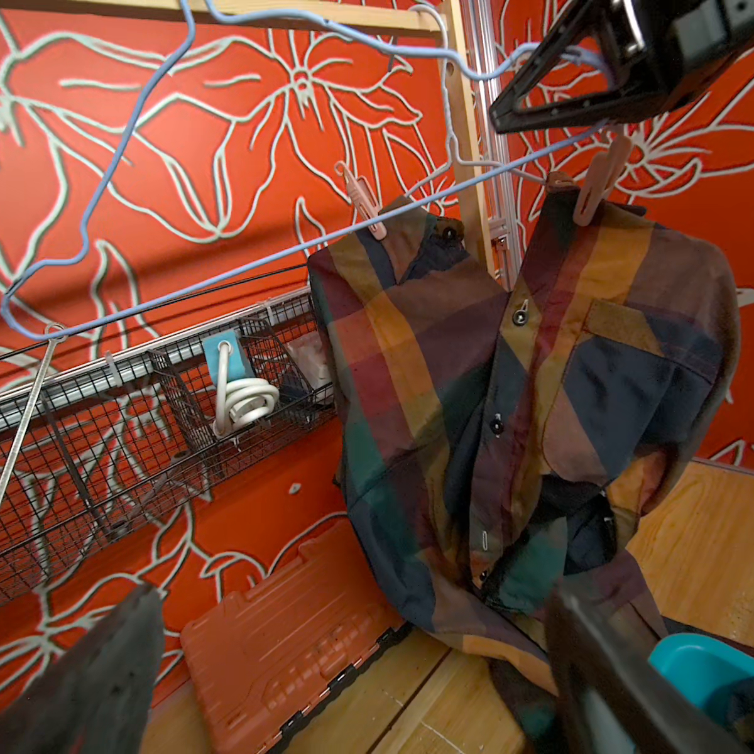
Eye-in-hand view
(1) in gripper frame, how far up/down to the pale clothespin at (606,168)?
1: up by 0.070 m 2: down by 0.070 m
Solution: 1
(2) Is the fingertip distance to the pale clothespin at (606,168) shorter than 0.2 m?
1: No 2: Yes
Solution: 1
